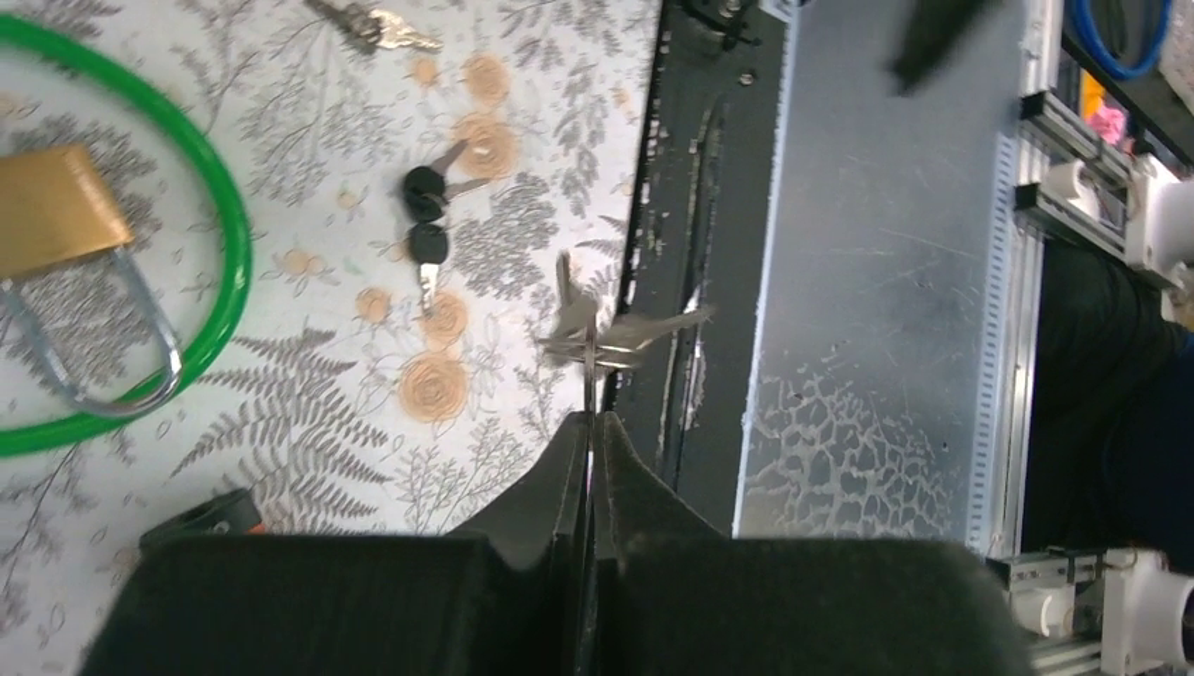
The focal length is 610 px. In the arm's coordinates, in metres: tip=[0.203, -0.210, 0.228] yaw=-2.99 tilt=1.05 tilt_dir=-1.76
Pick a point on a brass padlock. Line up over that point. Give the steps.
Brass padlock: at (64, 224)
Going straight down, the gripper lands at: (395, 405)
Gap right in the picture ≈ -0.142 m
Gap up in the picture ≈ 0.076 m
Picture right, in the arm's axes = (cos(yaw), sin(yaw)) = (cos(-2.99), sin(-2.99)) = (-0.989, -0.151)
Picture up, in the arm's axes = (-sin(yaw), cos(yaw)) = (0.151, -0.989)
Move = gap right × picture right + gap up × picture up = -0.142 × (-0.989, -0.151) + 0.076 × (0.151, -0.989) = (0.152, -0.054) m
Target = tip + move = (0.203, -0.210) + (0.152, -0.054) = (0.355, -0.264) m
Length of the move = √(0.152² + (-0.054)²) = 0.161 m
Already lined up (within 0.02 m)? 0.161 ≥ 0.02, so no
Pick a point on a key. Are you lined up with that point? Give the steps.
Key: at (424, 238)
Going straight down, the gripper lands at: (395, 405)
Gap right in the picture ≈ 0.010 m
Gap up in the picture ≈ 0.094 m
Picture right, in the arm's axes = (cos(yaw), sin(yaw)) = (cos(-2.99), sin(-2.99)) = (-0.989, -0.151)
Picture up, in the arm's axes = (-sin(yaw), cos(yaw)) = (0.151, -0.989)
Move = gap right × picture right + gap up × picture up = 0.010 × (-0.989, -0.151) + 0.094 × (0.151, -0.989) = (0.004, -0.094) m
Target = tip + move = (0.203, -0.210) + (0.004, -0.094) = (0.207, -0.304) m
Length of the move = √(0.004² + (-0.094)²) = 0.094 m
Lined up (within 0.02 m)? 0.094 ≥ 0.02, so no
